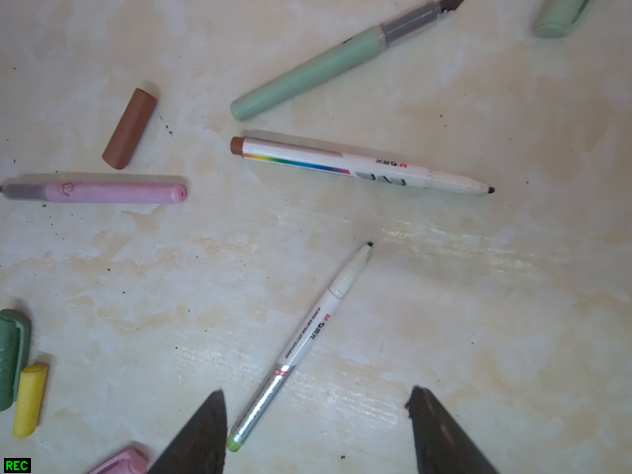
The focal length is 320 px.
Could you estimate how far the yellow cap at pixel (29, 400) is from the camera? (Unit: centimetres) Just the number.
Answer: 19.5
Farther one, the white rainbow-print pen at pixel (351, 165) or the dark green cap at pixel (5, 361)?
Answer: dark green cap
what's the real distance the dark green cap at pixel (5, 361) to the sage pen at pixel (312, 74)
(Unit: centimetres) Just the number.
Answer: 23.9
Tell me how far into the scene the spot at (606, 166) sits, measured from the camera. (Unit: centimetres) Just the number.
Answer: 14.5
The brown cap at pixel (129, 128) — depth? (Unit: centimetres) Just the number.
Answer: 17.0
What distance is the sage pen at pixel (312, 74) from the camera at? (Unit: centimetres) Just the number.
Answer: 15.4
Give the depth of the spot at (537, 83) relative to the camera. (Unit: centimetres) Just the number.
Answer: 14.6
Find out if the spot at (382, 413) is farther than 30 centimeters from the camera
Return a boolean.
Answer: false
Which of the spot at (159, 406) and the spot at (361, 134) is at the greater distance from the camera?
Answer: spot at (159, 406)
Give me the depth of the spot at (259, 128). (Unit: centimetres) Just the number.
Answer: 16.9
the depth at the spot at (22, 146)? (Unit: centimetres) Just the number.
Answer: 19.2
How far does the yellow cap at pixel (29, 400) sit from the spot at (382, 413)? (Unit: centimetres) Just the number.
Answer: 20.9
